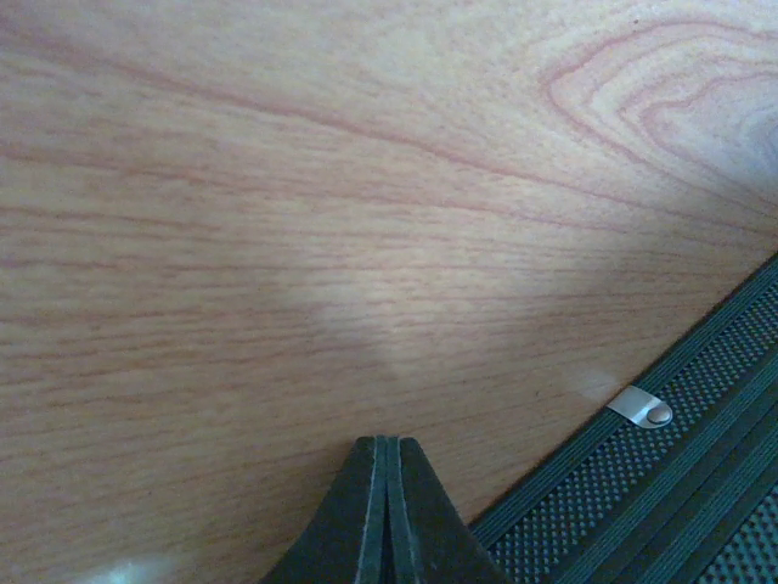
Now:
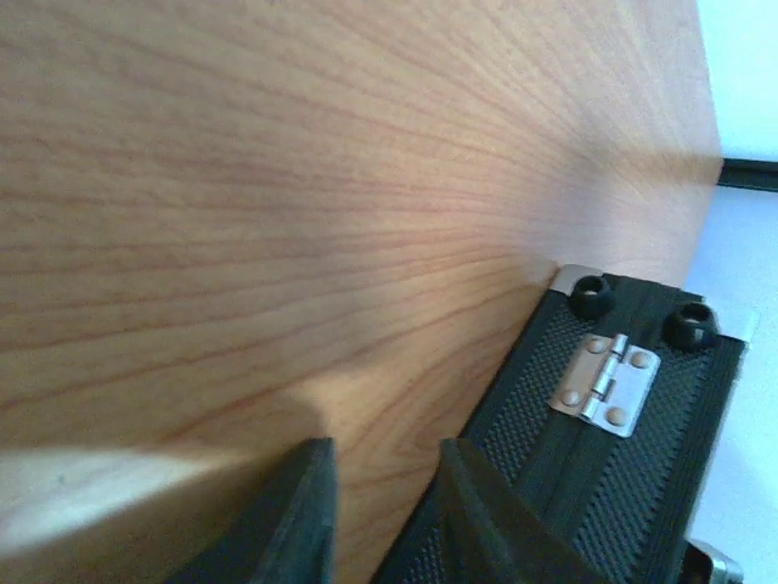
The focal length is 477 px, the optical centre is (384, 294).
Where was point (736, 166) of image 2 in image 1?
out of view
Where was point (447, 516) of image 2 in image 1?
on the gripper
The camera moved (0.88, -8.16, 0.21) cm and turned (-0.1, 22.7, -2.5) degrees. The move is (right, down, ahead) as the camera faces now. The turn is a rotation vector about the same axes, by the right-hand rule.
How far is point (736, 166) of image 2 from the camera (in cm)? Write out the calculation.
Same point in image 1: out of view, so can't triangulate
Estimated depth ≈ 52.8 cm
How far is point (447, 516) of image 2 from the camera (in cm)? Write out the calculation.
Same point in image 1: it moves with the camera, so can't triangulate
Estimated depth ≈ 8.1 cm
